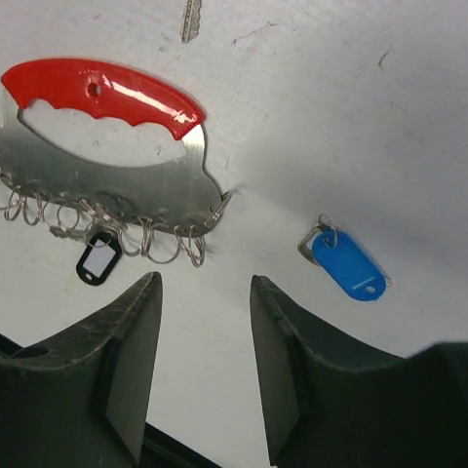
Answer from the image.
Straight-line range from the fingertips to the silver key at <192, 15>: twelve centimetres.
